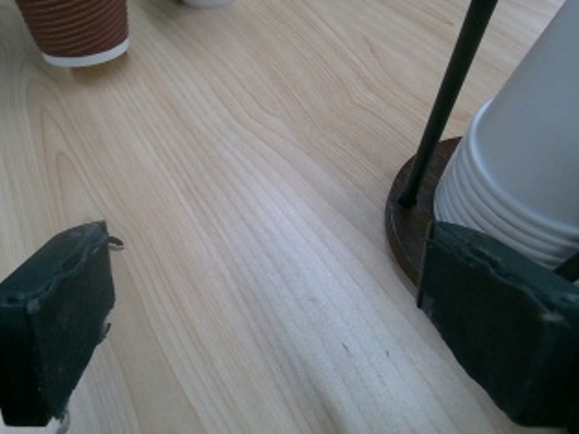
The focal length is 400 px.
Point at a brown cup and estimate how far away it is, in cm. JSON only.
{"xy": [78, 28], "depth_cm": 24.8}
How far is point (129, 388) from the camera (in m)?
0.174
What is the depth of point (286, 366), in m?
0.172
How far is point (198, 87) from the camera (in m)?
0.276
